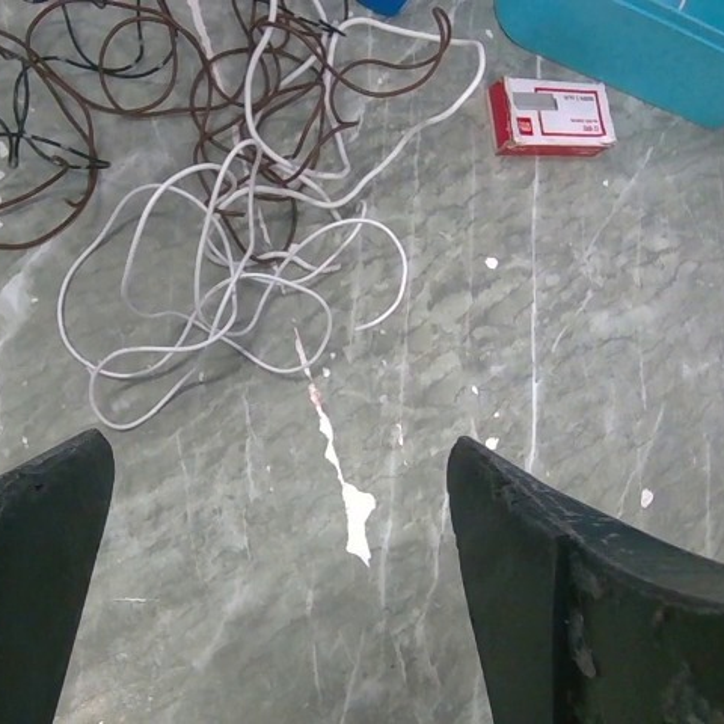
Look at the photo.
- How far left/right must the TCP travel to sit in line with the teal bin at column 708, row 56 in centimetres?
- 22.3 cm to the right
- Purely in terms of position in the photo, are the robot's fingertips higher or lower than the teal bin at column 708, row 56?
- lower
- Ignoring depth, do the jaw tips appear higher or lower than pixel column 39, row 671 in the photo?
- higher
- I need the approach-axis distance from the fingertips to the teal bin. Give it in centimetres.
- 27.3 cm
